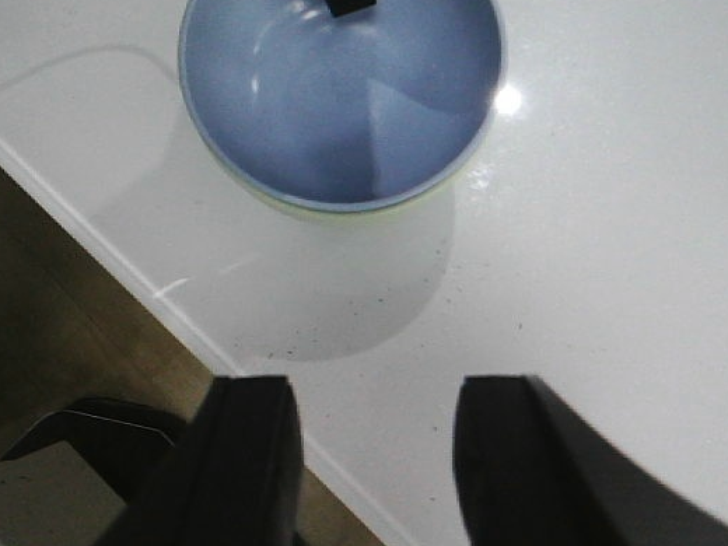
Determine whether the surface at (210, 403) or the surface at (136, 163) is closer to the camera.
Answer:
That would be the surface at (210, 403).
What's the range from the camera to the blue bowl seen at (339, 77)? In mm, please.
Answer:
339 millimeters.
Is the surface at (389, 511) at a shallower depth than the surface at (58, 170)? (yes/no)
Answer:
yes
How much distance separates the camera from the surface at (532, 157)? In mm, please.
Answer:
Somewhere near 350 millimeters.
